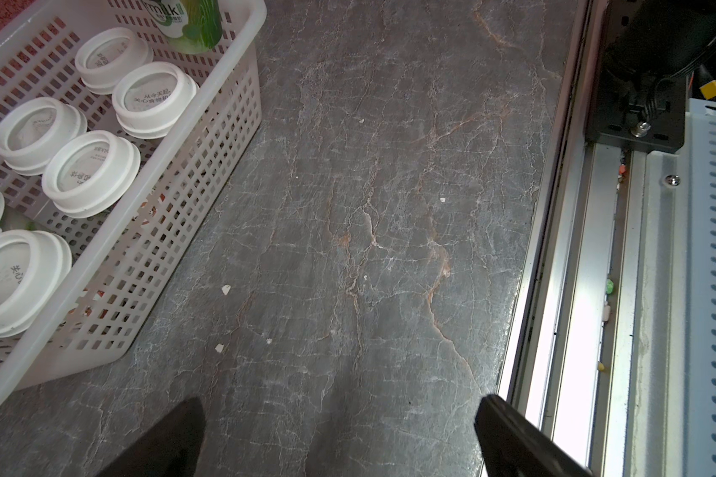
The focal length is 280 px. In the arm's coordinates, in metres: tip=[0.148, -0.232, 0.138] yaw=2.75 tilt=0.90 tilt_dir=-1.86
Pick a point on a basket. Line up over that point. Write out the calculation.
Basket: at (128, 246)
Spot straight below the gripper: (364, 397)
Gap right in the picture ≈ -0.155 m
Gap up in the picture ≈ 0.090 m
Picture right, in the arm's axes = (cos(yaw), sin(yaw)) = (cos(2.75), sin(2.75)) = (-0.924, 0.382)
Picture up, in the arm's axes = (-sin(yaw), cos(yaw)) = (-0.382, -0.924)
Move = gap right · picture right + gap up · picture up = -0.155 · (-0.924, 0.382) + 0.090 · (-0.382, -0.924) = (0.109, -0.142) m
Goal = tip + move = (0.148, -0.232) + (0.109, -0.142) = (0.257, -0.374) m
Distance to move = √(0.109² + (-0.142)²) = 0.179 m
Lined up before the move (within 0.02 m)? 0.179 ≥ 0.02, so no
